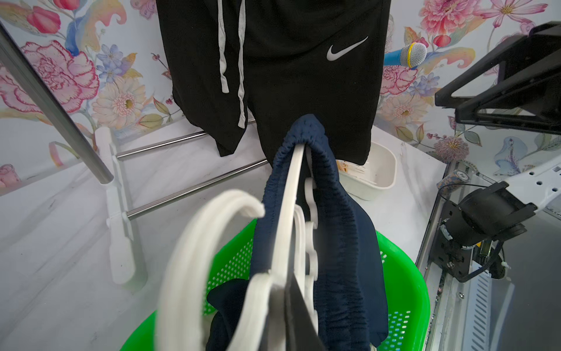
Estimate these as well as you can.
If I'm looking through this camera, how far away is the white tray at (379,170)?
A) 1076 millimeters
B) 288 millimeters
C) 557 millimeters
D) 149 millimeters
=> C
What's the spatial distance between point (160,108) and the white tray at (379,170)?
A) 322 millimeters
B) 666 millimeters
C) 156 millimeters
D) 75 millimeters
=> B
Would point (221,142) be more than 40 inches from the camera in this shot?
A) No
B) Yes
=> A
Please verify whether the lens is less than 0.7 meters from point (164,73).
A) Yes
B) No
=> A
